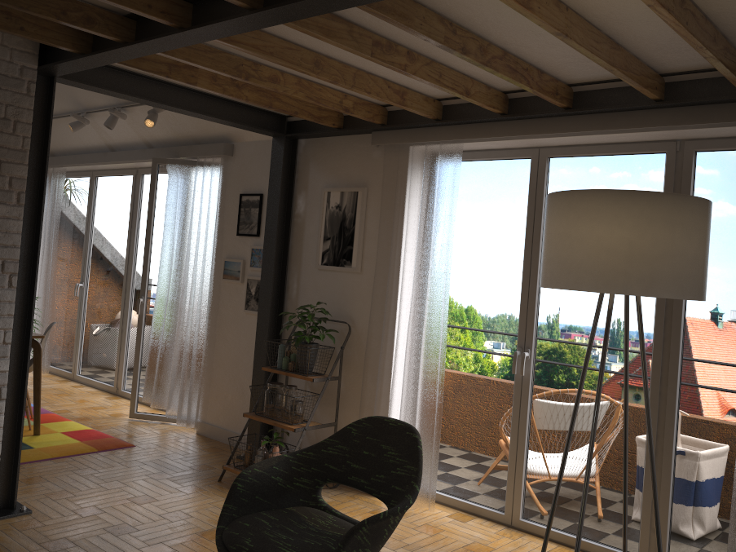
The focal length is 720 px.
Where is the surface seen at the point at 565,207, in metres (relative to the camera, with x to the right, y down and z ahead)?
(0.55, -0.19, 2.02)

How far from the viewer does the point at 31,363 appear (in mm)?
5862

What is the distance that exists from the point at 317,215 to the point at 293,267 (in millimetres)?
439

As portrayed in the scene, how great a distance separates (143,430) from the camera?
5894 millimetres

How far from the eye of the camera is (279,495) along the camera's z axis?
3.00 meters

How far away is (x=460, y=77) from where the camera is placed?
3671 mm

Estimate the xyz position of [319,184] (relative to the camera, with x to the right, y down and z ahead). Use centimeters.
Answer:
(-35, -66, 516)

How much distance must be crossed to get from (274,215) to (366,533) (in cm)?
307

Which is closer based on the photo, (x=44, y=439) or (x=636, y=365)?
(x=636, y=365)

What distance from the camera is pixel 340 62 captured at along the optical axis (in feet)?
12.1

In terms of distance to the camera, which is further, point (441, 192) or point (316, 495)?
point (441, 192)

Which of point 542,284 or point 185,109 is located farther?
point 185,109

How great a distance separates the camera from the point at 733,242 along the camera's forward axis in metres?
3.57

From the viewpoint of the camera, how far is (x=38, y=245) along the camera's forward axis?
390 centimetres

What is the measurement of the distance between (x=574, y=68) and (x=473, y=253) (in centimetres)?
145

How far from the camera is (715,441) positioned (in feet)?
11.8

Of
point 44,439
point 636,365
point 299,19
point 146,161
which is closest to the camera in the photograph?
point 299,19

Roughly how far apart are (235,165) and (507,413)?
294cm

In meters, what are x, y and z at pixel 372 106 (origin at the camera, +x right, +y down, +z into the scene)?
(0.03, -1.07, 4.50)

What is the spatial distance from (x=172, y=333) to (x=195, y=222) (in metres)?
0.96

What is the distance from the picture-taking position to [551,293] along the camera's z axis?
420 centimetres

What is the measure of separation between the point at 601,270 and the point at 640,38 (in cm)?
152

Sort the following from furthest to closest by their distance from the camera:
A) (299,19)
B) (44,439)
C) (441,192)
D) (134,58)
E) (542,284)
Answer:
(44,439) → (441,192) → (134,58) → (299,19) → (542,284)
